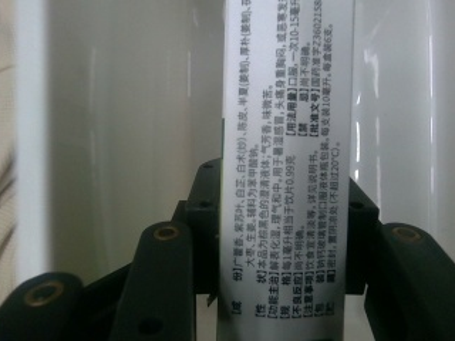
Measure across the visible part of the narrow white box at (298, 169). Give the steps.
Real size ≈ 2.9 cm
Endpoints: (222, 168), (349, 171)
Apparent size = √((349 − 222)² + (171 − 168)²) = 127 px
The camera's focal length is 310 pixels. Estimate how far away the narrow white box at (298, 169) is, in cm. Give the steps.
Depth = focal length × real size ÷ apparent size = 310 × 2.9 ÷ 127 = 7.1 cm
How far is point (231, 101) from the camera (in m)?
0.07
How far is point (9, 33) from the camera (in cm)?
23.6
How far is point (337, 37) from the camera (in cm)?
6.9
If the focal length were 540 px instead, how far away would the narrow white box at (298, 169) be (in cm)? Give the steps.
Depth = focal length × real size ÷ apparent size = 540 × 2.9 ÷ 127 = 12.3 cm
